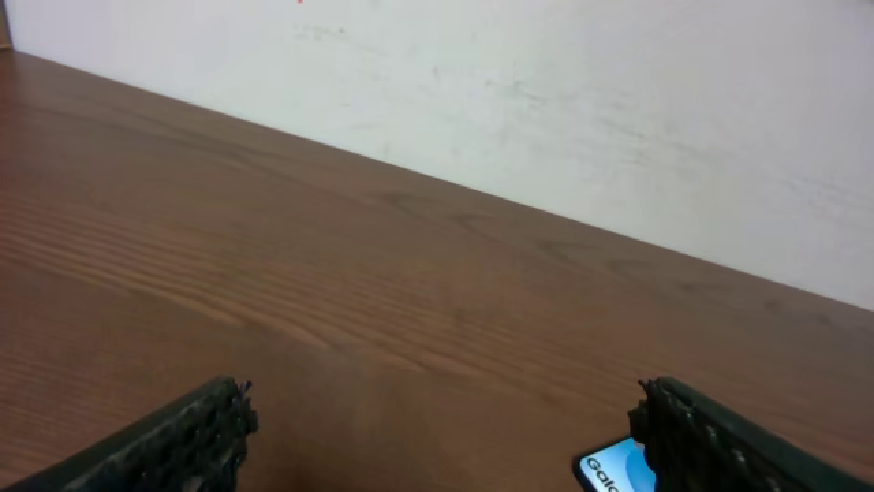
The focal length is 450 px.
Q1. Measure the gap from the fingertips to the phone at (611,470). In centimeters, please. Round it. Reply in plain English.
A1. From the fingertips, the distance to the phone at (611,470) comes to 25 centimeters.

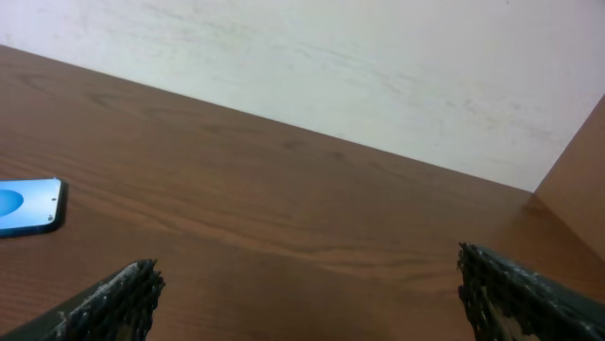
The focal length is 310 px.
Q2. Measure the gap from the fingertips to the phone at (32,198). In centimeters, please. Round it. Reply in plain English.
A2. From the fingertips, the distance to the phone at (32,198) comes to 31 centimeters.

